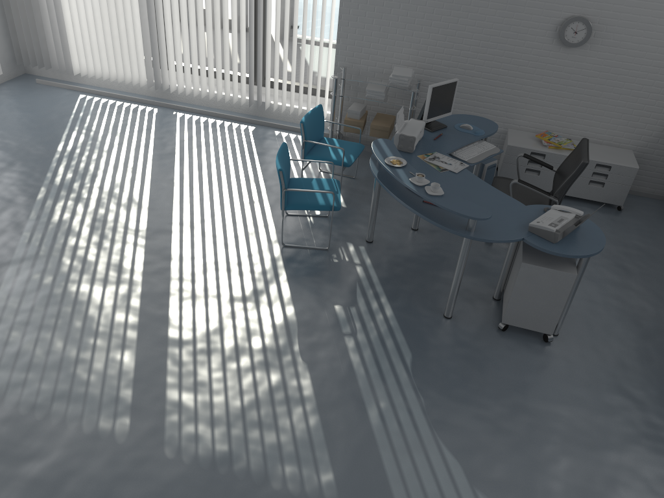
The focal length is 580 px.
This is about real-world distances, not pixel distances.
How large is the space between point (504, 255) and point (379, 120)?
2044mm

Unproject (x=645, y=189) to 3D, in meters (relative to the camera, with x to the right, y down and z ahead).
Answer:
(3.27, -0.63, 6.00)

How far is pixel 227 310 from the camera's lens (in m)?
4.06

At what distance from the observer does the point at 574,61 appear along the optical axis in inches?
217

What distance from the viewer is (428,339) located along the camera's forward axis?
399cm

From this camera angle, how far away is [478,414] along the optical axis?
3.48 m

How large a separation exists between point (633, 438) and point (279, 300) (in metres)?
2.43

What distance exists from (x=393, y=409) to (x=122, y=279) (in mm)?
2200

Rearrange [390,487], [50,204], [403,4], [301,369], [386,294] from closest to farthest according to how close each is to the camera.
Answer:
1. [390,487]
2. [301,369]
3. [386,294]
4. [50,204]
5. [403,4]

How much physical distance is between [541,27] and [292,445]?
4.47m

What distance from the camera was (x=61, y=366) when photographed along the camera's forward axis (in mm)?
3526

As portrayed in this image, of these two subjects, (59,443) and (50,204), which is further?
(50,204)

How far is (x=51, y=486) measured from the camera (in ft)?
9.47

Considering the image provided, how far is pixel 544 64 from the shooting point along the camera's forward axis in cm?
561

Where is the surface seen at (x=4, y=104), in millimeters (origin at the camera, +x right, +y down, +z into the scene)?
(-3767, -1661, 6621)

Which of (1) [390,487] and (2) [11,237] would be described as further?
(2) [11,237]

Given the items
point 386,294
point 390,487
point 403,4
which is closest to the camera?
point 390,487

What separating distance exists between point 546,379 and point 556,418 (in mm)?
322

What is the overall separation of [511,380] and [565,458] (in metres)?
0.60

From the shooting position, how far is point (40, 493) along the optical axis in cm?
285

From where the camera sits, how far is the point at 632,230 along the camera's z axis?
214 inches

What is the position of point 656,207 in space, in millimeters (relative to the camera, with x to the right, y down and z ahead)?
(3296, -418, 5840)
